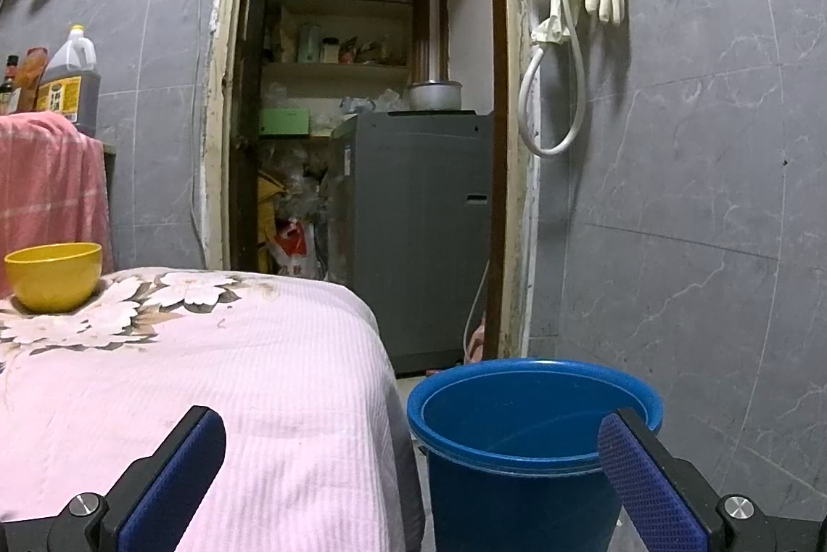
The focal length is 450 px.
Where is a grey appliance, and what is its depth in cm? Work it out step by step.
Location: (408, 227)
Edges: (409, 113), (409, 372)
Span in the image = 372 - 113 = 259 px
Real span ~ 82.4 cm
Distance from the camera = focal length * real span / span in the image = 450 * 82.4 / 259 = 143.2 cm
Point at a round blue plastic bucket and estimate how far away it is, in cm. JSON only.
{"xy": [525, 509], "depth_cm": 33.0}
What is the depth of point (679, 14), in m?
0.591
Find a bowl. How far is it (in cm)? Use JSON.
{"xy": [54, 277], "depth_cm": 37.9}
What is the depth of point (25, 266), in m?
0.355
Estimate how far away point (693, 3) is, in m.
0.550
